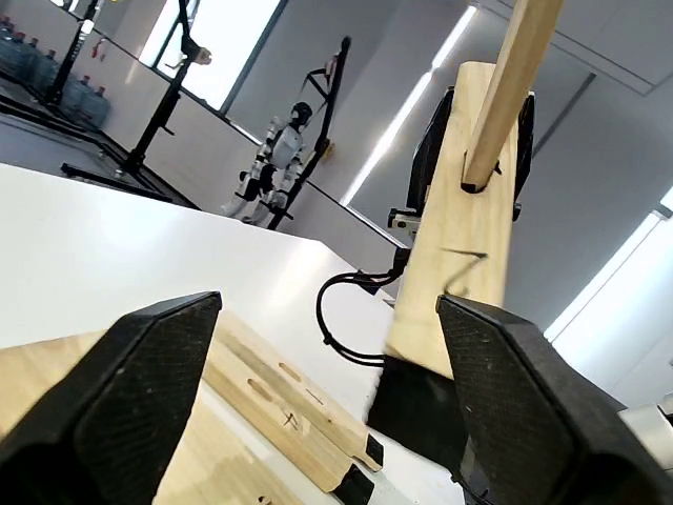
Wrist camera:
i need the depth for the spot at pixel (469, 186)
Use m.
The spot at pixel (469, 186) is at a depth of 0.174 m.
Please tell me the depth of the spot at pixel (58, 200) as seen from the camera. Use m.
Relative to the camera, the spot at pixel (58, 200) sits at a depth of 0.402 m.
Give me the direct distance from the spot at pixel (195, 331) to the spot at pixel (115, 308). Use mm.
The direct distance between the spot at pixel (195, 331) and the spot at pixel (115, 308) works out to 282 mm.
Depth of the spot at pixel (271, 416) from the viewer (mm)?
The z-distance from the camera to the spot at pixel (271, 416) is 276 mm.
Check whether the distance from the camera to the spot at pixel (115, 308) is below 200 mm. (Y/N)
N
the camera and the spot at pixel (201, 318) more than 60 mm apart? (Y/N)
Y
